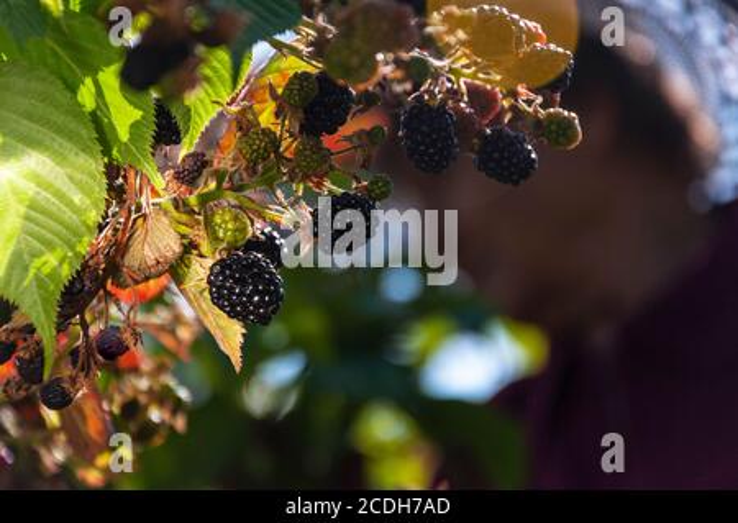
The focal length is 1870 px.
required jaw opening for the unripe green berry at pixel (x=228, y=227): 12 mm.
width of the ripe blackberry at pixel (x=246, y=287): 18 mm.
the yellow leaf at pixel (x=205, y=307) estimated length: 35 mm.
the yellow leaf at pixel (x=205, y=307) z distance from camera: 518 mm.
